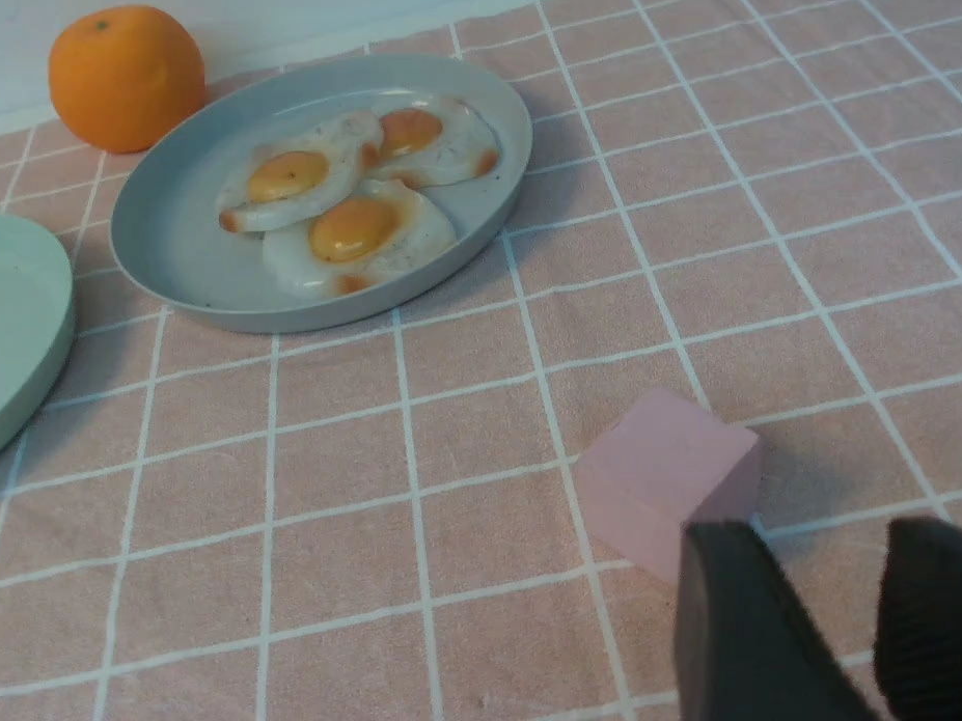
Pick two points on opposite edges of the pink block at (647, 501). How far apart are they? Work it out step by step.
True size ≈ 4.8 cm
Endpoints: (604, 543), (729, 424)
Apparent size = √((729 - 604)² + (543 - 424)²) = 173 px
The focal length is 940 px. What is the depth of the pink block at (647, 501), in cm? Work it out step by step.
Distance = focal length × true size / apparent size = 940 × 4.8 / 173 = 26.1 cm
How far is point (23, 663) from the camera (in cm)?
28.4
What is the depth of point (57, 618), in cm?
29.3
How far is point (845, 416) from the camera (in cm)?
28.5
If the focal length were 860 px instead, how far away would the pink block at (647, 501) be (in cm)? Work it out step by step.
Distance = focal length × true size / apparent size = 860 × 4.8 / 173 = 23.9 cm
